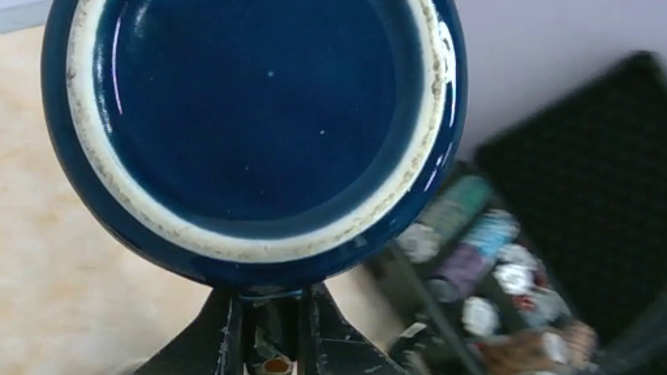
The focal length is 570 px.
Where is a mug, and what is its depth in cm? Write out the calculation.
Pixel: (254, 80)
Endpoints: (43, 98), (464, 98)
Span in the image = 464 − 43 = 421 px
Actual span ≈ 7.8 cm
Distance from the camera = focal length × actual span / span in the image = 570 × 7.8 / 421 = 10.6 cm
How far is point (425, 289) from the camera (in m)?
0.537
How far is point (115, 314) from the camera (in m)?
0.428
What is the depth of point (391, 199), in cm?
10.7
